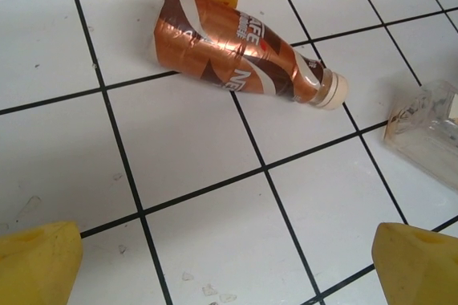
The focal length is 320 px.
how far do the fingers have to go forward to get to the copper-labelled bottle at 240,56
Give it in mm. Around 154 mm forward.
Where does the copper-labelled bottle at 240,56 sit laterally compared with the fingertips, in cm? Probably 1.0 cm right.
